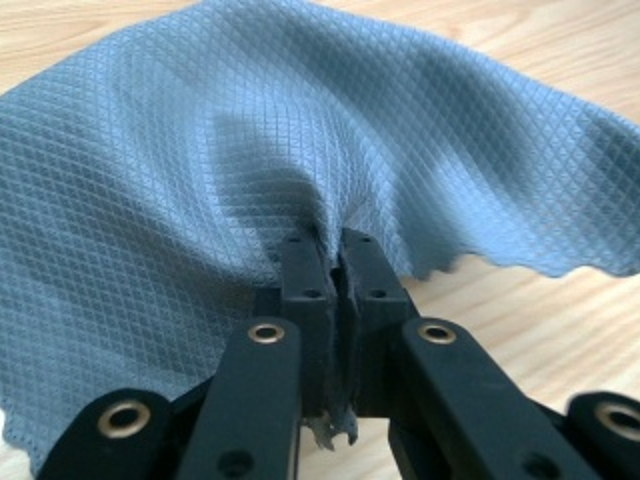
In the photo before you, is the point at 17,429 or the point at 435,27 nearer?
the point at 17,429

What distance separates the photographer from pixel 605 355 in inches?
6.15

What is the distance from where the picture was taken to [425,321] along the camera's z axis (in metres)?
0.076

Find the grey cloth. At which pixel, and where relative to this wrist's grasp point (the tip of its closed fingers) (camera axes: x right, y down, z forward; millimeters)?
[259,149], offset (-16, -32, 1)

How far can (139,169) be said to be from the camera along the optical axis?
10.5 cm

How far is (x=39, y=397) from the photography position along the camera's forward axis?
9.1cm

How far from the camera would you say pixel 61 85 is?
102 mm

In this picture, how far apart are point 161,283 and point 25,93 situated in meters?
0.058

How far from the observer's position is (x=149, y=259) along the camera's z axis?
0.350 feet

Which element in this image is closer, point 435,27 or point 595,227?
point 595,227

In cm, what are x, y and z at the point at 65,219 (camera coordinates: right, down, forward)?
(-6.5, -0.5, 10.5)

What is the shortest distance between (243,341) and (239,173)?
0.061 meters

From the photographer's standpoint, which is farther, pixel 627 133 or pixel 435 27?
pixel 435 27

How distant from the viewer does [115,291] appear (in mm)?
106

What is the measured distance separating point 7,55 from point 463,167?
19.2cm

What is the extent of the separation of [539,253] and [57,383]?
0.422 ft

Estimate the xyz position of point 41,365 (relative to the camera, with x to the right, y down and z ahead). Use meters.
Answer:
(-0.064, 0.029, 0.094)

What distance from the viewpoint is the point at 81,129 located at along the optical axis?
0.328 ft
